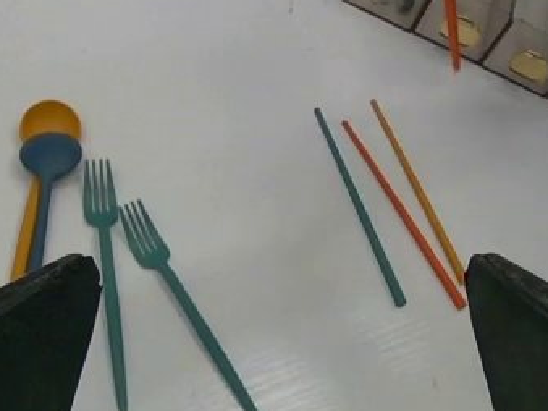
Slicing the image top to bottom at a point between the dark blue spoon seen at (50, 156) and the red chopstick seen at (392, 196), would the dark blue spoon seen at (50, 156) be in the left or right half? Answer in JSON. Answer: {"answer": "left"}
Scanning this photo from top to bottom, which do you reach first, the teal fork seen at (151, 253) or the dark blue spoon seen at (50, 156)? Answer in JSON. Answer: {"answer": "the dark blue spoon"}
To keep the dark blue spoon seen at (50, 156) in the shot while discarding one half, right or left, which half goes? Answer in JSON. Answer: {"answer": "right"}
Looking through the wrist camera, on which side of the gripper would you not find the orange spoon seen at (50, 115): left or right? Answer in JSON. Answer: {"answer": "right"}
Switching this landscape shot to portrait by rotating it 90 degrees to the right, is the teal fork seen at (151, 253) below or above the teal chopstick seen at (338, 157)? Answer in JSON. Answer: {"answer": "above"}
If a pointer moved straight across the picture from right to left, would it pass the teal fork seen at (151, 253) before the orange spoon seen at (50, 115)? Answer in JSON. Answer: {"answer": "yes"}
